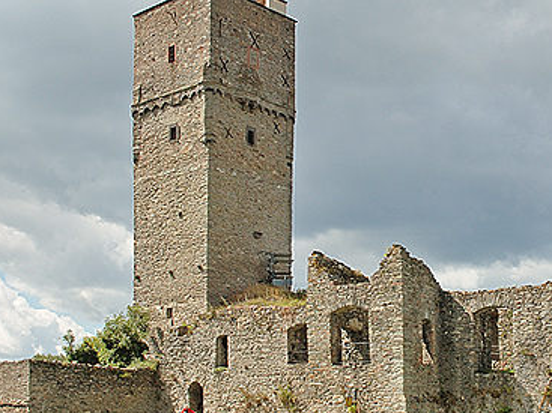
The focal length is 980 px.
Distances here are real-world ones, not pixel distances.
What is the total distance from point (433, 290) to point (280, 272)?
31.5ft

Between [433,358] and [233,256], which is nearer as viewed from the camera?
[433,358]

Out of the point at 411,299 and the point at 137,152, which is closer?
the point at 411,299

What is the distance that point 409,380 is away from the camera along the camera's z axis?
23270 mm

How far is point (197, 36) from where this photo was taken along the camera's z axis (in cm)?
3221

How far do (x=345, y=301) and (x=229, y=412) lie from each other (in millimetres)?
5336

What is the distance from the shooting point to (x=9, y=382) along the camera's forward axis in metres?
27.2

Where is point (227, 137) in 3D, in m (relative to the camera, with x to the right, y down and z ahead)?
(-1.52, -2.22, 31.96)

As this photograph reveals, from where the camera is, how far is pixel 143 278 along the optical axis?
32.9 meters

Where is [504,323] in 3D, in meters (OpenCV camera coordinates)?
(5.39, 2.79, 22.81)

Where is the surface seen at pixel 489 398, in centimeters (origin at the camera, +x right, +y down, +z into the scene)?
(501, 454, 2275)

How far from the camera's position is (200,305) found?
101ft

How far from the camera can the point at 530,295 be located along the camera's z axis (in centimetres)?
2238

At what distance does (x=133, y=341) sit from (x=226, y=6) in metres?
11.2

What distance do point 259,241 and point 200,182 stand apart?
9.42ft

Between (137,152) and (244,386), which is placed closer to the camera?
(244,386)

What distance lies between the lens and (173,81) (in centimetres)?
3279

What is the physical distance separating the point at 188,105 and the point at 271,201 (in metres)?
4.18

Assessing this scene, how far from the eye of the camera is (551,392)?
21509 mm

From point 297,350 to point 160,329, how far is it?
20.2 ft

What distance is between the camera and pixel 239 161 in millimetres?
32270
